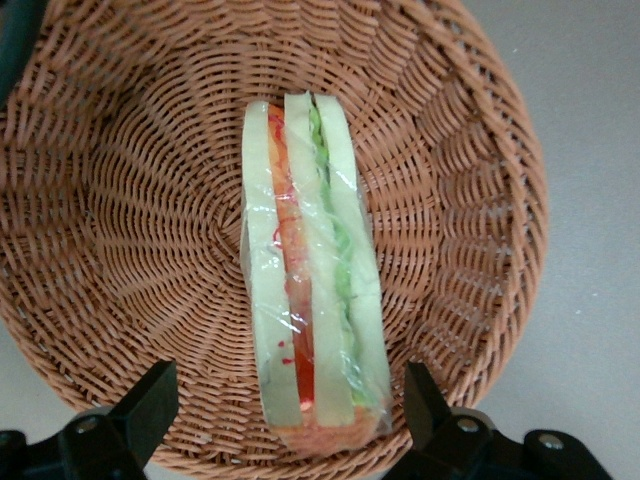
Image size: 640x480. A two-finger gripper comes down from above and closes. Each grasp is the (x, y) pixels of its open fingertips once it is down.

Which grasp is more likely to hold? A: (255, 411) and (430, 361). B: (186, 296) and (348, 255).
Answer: A

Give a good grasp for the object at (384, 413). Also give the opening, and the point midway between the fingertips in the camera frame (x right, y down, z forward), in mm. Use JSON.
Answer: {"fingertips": [[216, 311], [434, 288]], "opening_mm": 88, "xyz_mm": [-1, 22, 154]}

